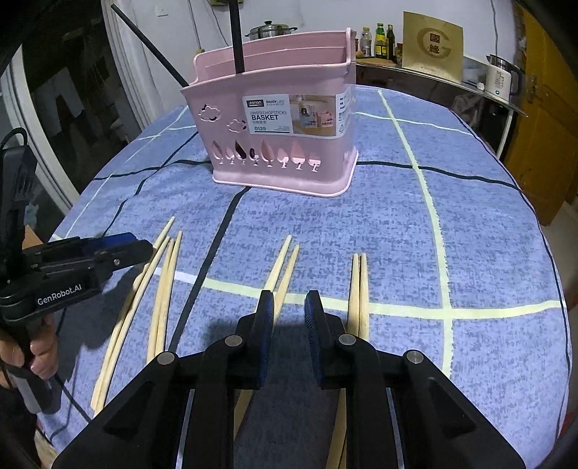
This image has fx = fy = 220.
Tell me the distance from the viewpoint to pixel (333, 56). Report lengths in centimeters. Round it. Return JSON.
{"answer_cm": 12}
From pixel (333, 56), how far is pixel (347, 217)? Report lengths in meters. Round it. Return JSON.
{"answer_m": 0.13}
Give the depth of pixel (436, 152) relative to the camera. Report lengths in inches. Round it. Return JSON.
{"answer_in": 8}
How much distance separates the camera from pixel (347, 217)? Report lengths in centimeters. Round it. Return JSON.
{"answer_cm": 16}
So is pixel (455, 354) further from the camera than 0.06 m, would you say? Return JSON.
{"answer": true}
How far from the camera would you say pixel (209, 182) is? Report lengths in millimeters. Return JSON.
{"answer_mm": 221}
